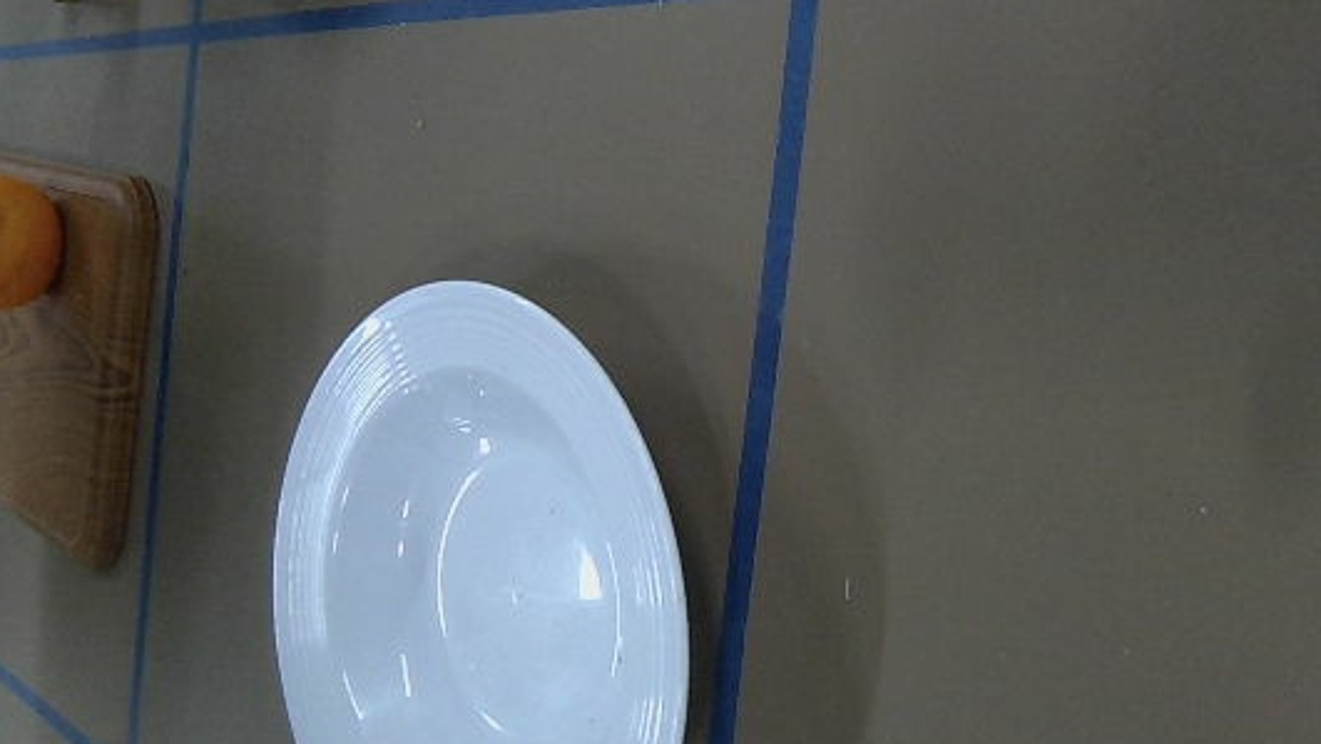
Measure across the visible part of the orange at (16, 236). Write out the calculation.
Actual size ≈ 7.1 cm
Opposite edges: (16, 180), (16, 304)
Size in the image = 304 - 180 = 124 px
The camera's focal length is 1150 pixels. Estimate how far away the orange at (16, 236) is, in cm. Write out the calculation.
Distance = focal length × actual size / size in the image = 1150 × 7.1 / 124 = 65.8 cm
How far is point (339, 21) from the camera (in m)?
0.51
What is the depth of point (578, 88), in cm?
40.6
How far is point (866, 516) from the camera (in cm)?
32.2
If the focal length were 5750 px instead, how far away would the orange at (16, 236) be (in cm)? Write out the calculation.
Distance = focal length × actual size / size in the image = 5750 × 7.1 / 124 = 329.2 cm
